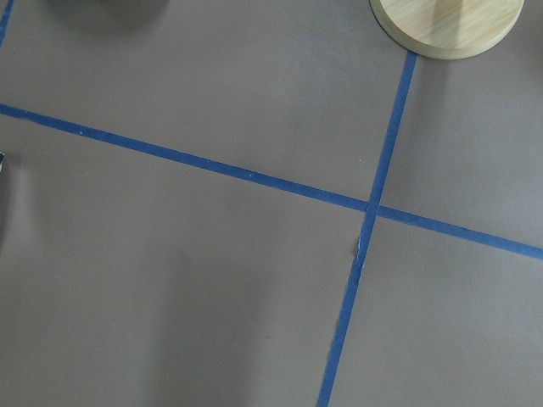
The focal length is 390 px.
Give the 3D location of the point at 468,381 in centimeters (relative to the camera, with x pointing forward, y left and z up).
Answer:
(35.2, -17.6, -16.1)

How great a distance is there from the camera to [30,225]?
14.64 inches

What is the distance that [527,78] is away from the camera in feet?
1.25

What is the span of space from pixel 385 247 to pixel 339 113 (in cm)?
13.5

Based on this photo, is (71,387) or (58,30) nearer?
(71,387)

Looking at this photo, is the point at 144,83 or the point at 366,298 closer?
the point at 366,298

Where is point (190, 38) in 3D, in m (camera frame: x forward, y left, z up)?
(0.389, 0.081, 0.162)

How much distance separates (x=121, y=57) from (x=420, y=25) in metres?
0.29

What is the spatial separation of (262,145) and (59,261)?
0.722 ft

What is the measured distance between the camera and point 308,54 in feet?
1.26

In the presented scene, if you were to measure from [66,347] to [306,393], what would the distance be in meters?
0.22

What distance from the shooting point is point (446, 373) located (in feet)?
1.16

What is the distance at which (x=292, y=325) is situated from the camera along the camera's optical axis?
1.176 ft

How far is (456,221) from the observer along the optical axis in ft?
1.20

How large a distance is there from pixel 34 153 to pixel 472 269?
429mm

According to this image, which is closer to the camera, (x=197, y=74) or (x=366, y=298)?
(x=366, y=298)

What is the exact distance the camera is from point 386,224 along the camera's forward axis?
1.204 ft

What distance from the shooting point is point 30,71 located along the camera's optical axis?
0.39m

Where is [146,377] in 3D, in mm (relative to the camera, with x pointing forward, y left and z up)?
(356, 115, -159)

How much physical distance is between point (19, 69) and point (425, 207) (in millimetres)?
419

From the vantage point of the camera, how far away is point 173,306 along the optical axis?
0.36 meters
